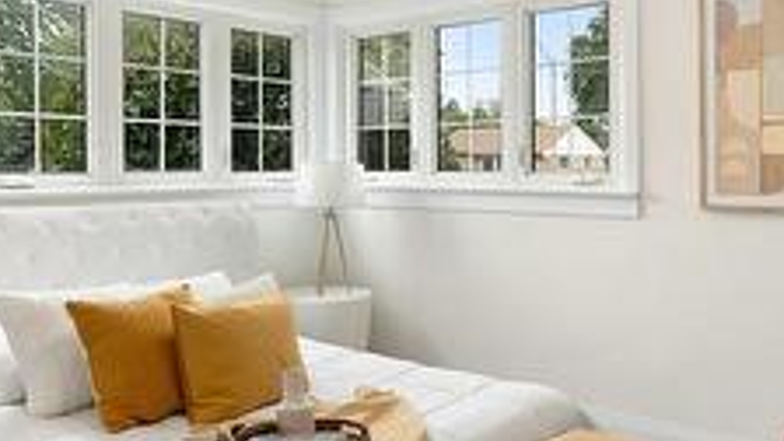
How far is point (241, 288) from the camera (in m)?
3.093
